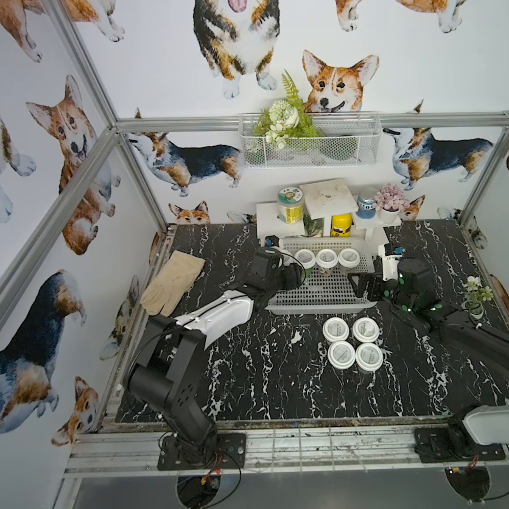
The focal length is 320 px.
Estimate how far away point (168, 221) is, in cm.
125.6
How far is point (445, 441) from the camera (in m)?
0.76
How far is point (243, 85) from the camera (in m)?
0.88
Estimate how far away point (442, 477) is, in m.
0.72
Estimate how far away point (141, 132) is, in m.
0.97
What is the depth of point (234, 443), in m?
0.76
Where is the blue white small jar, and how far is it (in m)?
(366, 210), 1.000 m
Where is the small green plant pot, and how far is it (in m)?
(313, 227), 1.119 m
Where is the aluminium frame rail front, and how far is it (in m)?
(88, 454), 0.762 m
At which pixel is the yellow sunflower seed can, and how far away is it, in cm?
(291, 198), 96.7 cm
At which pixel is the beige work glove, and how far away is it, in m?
(179, 275), 1.085 m
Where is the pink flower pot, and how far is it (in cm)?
(389, 201), 94.2 cm
